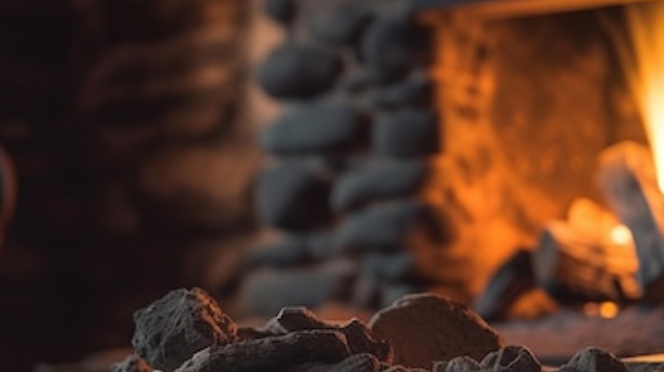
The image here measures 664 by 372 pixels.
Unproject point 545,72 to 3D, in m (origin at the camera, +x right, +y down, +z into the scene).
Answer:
(0.57, -0.30, 4.25)

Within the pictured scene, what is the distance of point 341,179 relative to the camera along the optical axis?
416 centimetres

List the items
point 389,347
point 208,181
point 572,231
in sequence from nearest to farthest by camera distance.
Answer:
point 389,347 < point 572,231 < point 208,181

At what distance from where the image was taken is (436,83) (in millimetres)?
3981

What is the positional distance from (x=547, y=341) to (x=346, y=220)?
0.85 meters

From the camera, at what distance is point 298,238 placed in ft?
14.2

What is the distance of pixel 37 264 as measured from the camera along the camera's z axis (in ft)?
16.7

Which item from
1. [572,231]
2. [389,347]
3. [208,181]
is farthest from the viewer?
[208,181]

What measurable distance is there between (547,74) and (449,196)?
487 millimetres

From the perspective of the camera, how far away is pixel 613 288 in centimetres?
378

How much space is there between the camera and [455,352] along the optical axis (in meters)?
2.60

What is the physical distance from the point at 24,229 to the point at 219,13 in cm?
96

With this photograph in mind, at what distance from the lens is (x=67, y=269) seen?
5155 millimetres

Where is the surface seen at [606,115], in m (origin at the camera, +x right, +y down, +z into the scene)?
(0.74, -0.19, 4.29)

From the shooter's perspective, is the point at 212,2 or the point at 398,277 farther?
the point at 212,2

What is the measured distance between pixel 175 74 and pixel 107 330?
87 cm

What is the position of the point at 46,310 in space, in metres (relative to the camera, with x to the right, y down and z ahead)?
(-0.92, 0.40, 5.10)

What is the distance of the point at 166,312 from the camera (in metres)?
2.50

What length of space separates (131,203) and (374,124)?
1.22 meters

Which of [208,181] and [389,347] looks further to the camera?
[208,181]

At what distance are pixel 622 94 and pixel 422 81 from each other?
612 mm

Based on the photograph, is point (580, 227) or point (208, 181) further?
point (208, 181)

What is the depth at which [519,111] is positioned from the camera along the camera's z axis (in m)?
4.21
